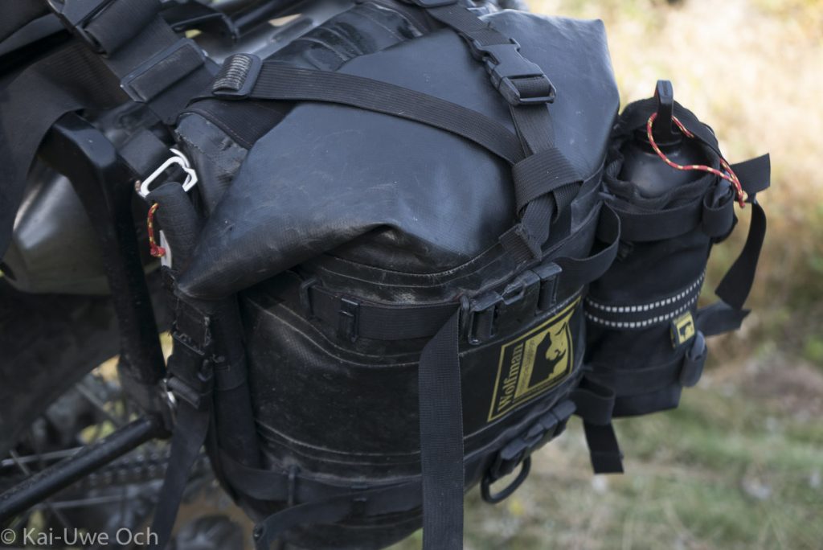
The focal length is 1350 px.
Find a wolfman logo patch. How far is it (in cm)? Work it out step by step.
Position in the image: (534, 363)
Edges: (489, 420), (579, 300)
Apparent size = sqrt((579 - 489)^2 + (420 - 300)^2) = 150 px
Real size: about 11.2 cm
Depth = focal length * real size / apparent size = 1350 * 11.2 / 150 = 100.8 cm
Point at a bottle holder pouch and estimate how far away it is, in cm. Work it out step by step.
Position in the image: (653, 270)
Edges: (639, 413), (676, 104)
Apparent size = sqrt((676 - 639)^2 + (413 - 104)^2) = 311 px
Real size: about 24.4 cm
Depth = focal length * real size / apparent size = 1350 * 24.4 / 311 = 105.9 cm
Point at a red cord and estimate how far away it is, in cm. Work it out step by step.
Position in the image: (698, 166)
Edges: (648, 125), (743, 195)
Apparent size = sqrt((743 - 648)^2 + (195 - 125)^2) = 118 px
Real size: about 8.9 cm
Depth = focal length * real size / apparent size = 1350 * 8.9 / 118 = 101.8 cm
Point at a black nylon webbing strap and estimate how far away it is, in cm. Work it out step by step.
Position in the image: (379, 103)
Edges: (229, 61), (515, 137)
Apparent size = sqrt((515 - 229)^2 + (137 - 61)^2) = 296 px
Real size: about 19.8 cm
Depth = focal length * real size / apparent size = 1350 * 19.8 / 296 = 90.3 cm
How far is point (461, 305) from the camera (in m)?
0.890
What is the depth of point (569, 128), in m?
0.962
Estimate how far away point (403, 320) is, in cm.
89.1
